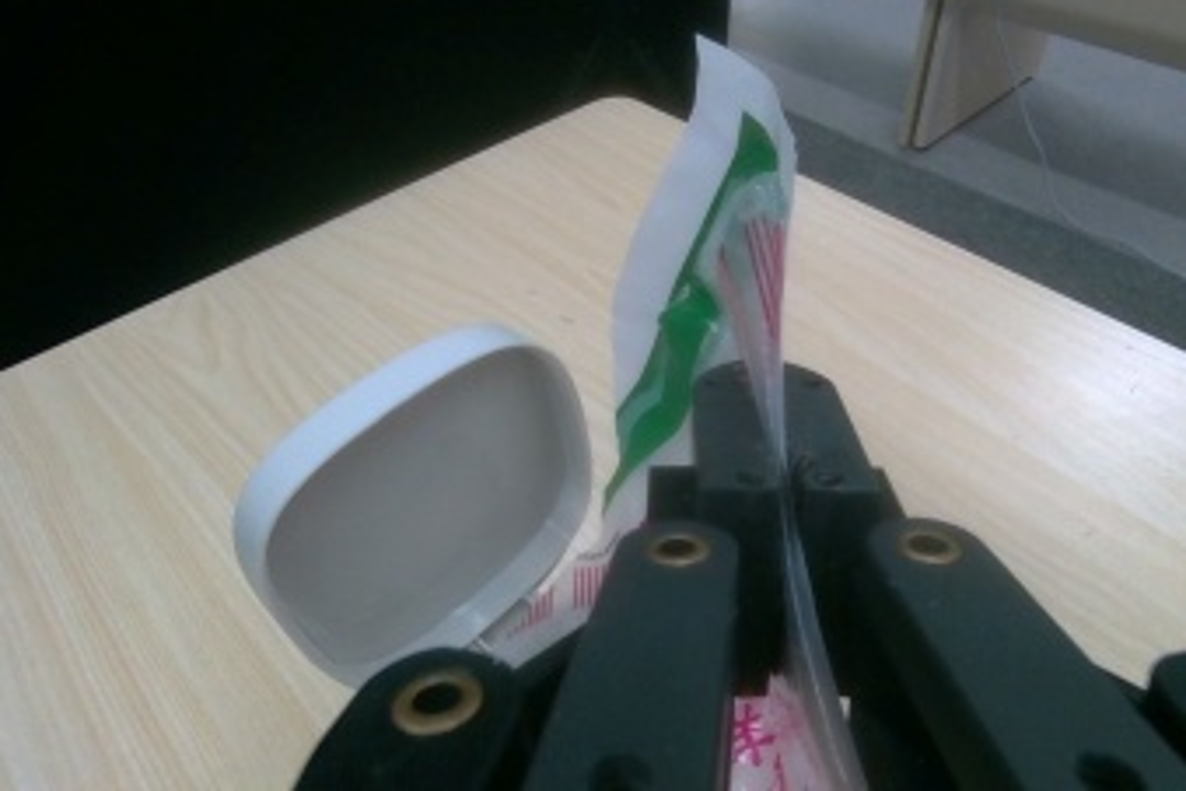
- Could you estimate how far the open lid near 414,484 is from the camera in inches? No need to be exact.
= 6
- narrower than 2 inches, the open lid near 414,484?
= Nope
